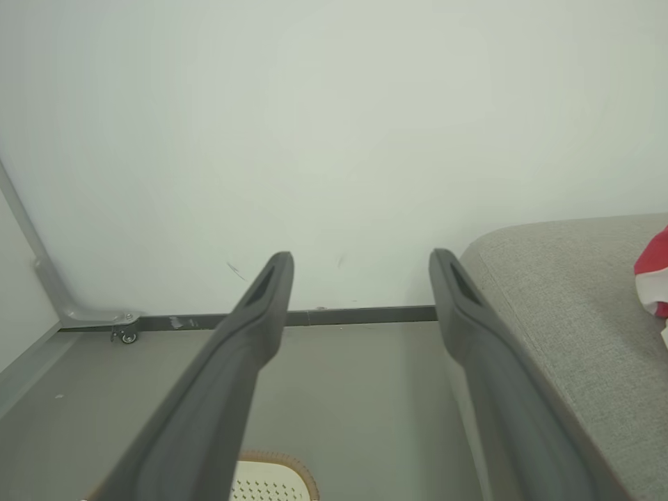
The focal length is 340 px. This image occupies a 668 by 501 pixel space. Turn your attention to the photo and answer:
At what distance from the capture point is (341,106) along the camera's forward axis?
2.276 feet

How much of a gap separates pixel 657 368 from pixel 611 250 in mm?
190

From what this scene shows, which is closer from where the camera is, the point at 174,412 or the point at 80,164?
the point at 174,412

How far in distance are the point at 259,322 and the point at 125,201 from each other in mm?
908

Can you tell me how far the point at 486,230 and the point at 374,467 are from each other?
54.3cm

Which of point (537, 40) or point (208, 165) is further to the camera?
point (208, 165)

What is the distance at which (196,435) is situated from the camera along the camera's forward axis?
61 mm

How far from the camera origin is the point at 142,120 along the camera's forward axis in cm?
76.1

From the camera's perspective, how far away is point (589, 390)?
274 mm

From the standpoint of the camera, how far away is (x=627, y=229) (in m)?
0.45

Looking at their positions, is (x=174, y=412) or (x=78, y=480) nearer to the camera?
(x=174, y=412)

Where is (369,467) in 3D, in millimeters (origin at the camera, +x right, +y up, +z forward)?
(63, -391, 588)

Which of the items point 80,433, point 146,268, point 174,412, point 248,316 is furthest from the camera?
point 146,268

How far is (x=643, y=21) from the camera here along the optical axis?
1.819 ft

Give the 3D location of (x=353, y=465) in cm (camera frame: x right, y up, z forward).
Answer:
(3.6, -39.0, 59.6)

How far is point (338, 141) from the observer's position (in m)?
0.72

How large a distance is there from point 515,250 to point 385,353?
1.514ft

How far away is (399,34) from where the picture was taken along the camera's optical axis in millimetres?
623

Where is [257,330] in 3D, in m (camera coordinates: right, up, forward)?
(-0.020, -0.020, 0.088)

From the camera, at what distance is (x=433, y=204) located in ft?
2.50

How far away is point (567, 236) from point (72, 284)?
1174 mm

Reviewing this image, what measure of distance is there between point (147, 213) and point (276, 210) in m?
0.32

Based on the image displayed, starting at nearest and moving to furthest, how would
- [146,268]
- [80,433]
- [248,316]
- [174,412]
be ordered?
[174,412], [248,316], [80,433], [146,268]
